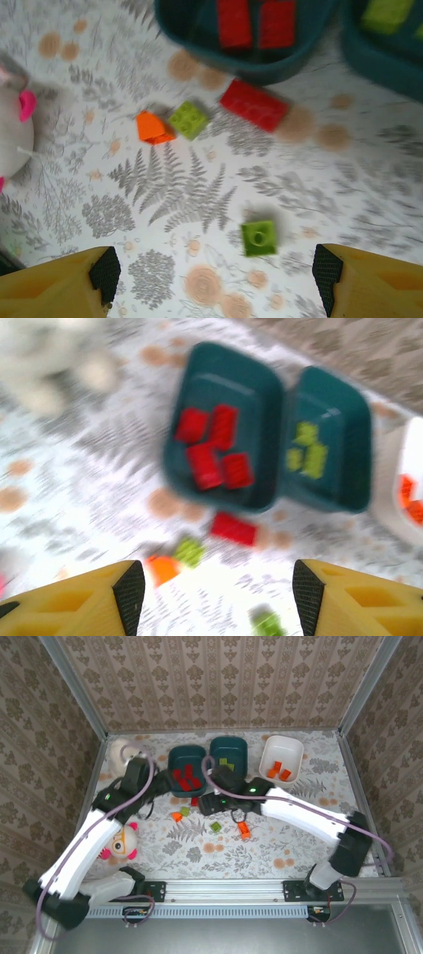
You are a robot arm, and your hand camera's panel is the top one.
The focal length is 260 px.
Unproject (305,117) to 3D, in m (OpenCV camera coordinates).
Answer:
(0.096, -0.043, 0.268)

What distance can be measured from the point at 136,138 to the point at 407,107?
290 millimetres

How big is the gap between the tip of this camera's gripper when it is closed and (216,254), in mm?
191

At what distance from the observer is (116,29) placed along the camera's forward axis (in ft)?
1.13

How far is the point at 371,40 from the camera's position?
0.846ft

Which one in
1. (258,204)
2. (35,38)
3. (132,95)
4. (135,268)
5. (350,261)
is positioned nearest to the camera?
(350,261)

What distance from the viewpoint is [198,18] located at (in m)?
0.31

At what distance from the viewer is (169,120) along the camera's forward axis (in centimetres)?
28.5

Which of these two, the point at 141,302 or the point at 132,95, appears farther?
the point at 132,95

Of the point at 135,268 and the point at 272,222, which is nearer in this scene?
the point at 272,222

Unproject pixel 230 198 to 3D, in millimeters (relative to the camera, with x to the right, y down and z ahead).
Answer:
(18, 43, 277)

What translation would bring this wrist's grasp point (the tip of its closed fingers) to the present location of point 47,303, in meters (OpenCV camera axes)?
(-0.038, -0.004, -0.037)

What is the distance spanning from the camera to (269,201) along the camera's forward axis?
0.27 meters

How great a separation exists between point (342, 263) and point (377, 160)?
21.1cm

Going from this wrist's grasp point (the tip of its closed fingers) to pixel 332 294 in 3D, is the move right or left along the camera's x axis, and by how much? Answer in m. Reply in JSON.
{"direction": "right", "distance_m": 0.037}

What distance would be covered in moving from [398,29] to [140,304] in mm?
395

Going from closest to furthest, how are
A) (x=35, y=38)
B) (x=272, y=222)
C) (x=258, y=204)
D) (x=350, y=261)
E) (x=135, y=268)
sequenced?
1. (x=350, y=261)
2. (x=272, y=222)
3. (x=258, y=204)
4. (x=135, y=268)
5. (x=35, y=38)

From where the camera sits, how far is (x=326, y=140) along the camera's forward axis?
260 mm

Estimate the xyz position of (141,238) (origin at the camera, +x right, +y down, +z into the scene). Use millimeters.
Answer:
(-83, 92, 297)

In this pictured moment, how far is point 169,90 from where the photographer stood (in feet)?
1.02

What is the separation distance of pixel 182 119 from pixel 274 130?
98 millimetres

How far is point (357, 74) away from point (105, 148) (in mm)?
298

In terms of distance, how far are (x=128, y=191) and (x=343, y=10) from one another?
0.28 metres

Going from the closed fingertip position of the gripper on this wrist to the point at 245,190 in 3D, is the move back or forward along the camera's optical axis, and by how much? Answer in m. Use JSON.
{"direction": "forward", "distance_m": 0.181}

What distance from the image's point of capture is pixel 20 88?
366 mm

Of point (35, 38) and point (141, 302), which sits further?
point (35, 38)

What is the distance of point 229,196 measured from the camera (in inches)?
10.93
